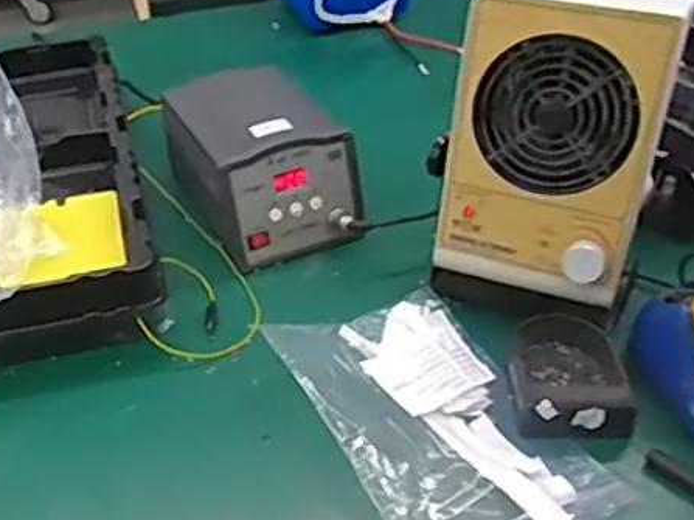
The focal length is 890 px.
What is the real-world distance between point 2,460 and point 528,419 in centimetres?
36.9

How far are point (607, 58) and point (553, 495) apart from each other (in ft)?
0.943

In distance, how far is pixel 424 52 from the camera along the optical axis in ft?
3.599

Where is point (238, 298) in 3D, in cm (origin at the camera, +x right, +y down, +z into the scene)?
(-9.1, 3.3, 74.1)

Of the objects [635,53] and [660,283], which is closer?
[635,53]

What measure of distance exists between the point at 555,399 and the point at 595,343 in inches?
3.39

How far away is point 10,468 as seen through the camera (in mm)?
594

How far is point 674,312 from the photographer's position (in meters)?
0.632

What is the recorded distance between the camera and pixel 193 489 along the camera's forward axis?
600 mm

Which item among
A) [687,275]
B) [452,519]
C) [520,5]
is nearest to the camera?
[452,519]

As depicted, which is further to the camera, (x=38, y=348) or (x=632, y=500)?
(x=38, y=348)

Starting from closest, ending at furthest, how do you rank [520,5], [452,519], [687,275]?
[452,519]
[520,5]
[687,275]

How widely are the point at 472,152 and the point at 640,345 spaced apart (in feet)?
0.600

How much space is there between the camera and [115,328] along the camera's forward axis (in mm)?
702

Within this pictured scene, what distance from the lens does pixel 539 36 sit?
2.014 feet

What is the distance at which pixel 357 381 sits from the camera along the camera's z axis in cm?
62.3

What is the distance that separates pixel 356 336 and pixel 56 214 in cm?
27.4

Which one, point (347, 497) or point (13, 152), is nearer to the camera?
point (347, 497)

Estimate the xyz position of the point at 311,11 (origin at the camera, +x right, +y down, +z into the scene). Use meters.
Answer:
(-0.046, -0.313, 1.135)

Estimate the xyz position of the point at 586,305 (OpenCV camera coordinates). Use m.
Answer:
(0.180, 0.034, 0.689)

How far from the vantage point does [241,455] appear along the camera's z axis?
0.620 metres

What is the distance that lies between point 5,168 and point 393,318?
1.078ft

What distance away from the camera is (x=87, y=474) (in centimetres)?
60.2
